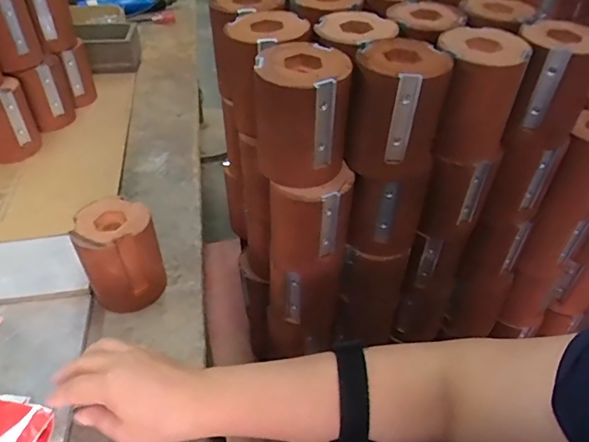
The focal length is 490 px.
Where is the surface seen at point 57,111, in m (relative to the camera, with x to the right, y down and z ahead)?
(-0.371, -0.172, 0.767)

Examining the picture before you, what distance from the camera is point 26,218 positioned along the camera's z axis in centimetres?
61.6

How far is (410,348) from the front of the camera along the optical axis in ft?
1.22

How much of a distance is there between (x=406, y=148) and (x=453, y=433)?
22.8 centimetres

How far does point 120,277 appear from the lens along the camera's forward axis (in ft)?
1.61

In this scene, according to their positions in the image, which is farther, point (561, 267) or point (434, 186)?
point (561, 267)

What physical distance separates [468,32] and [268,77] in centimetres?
20.1

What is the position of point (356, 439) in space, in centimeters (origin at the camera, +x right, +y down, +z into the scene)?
(4.5, 16.0, 35.7)

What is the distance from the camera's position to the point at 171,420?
0.36 metres

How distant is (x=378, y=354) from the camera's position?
1.205ft

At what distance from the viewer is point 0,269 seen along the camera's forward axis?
53.9 centimetres

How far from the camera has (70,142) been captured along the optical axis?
2.585 ft

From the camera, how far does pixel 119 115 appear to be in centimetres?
86.7

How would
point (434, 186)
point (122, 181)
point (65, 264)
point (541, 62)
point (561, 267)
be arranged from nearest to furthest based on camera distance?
point (541, 62)
point (434, 186)
point (65, 264)
point (561, 267)
point (122, 181)

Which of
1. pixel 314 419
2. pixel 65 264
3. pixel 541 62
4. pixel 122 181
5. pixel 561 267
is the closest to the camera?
pixel 314 419

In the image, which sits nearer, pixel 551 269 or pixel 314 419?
pixel 314 419

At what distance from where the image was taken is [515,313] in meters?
0.69

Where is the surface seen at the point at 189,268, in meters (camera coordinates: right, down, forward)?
(-0.122, 0.056, 0.571)

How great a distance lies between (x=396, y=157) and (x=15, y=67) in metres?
0.59

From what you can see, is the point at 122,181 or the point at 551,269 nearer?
the point at 551,269

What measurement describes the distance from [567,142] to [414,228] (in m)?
0.18

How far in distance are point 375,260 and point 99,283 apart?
11.14 inches

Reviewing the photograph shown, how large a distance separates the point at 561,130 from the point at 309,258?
11.28 inches
